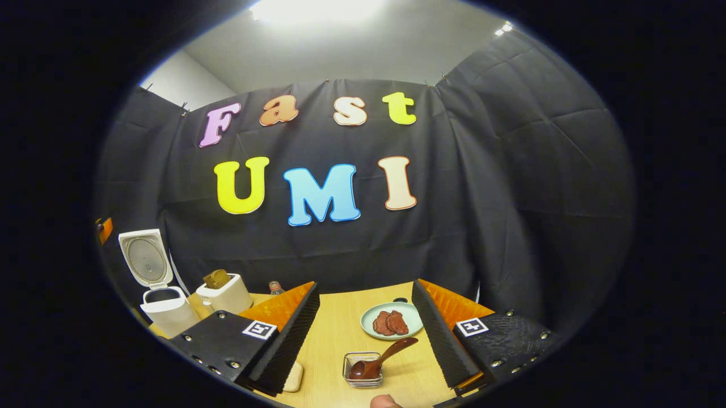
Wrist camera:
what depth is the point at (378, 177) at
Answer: 869mm
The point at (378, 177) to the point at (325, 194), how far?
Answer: 267mm
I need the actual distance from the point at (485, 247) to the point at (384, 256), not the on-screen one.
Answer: 482mm
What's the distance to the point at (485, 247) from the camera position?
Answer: 657mm
